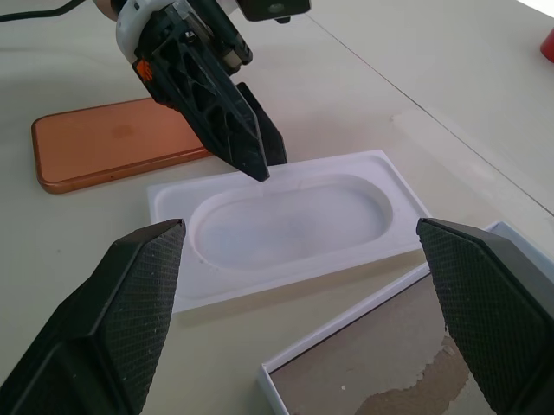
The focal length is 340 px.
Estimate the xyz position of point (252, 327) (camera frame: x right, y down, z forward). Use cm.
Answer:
(-1.0, 6.1, 17.4)

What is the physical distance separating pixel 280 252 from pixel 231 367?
2.77 inches

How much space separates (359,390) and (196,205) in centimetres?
14.0

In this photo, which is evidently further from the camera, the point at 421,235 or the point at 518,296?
the point at 421,235

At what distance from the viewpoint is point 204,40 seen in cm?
16.9

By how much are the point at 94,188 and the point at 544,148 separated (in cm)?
38.4

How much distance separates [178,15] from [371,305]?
18.0 cm

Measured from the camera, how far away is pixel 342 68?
371 millimetres

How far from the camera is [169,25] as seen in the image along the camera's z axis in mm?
170

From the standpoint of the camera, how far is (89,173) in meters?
0.225

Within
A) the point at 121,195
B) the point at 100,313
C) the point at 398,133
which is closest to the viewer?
the point at 100,313

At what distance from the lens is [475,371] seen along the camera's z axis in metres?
0.073

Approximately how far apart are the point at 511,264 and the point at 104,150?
244mm

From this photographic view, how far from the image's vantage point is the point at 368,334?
178 mm

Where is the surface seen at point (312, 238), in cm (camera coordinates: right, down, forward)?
(2.5, 1.9, 21.4)

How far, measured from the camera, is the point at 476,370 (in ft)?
0.240

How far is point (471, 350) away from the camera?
75 mm

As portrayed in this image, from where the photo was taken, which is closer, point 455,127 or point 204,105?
point 204,105

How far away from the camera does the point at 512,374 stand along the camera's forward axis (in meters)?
0.062

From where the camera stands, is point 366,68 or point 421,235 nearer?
point 421,235

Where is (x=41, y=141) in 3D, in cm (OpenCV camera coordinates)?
(-16.2, -4.6, 23.6)

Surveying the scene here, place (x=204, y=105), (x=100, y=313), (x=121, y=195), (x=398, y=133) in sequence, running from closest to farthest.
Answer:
(x=100, y=313), (x=204, y=105), (x=121, y=195), (x=398, y=133)

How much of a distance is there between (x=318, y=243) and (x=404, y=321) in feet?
0.213
